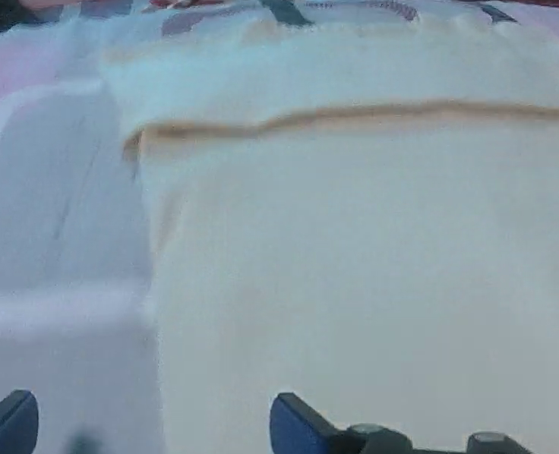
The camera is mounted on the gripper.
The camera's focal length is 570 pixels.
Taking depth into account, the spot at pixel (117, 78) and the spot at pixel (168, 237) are 0.194 m apart.
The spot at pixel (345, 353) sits 0.212 m from the camera.
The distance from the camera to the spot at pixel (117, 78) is 0.402 m.
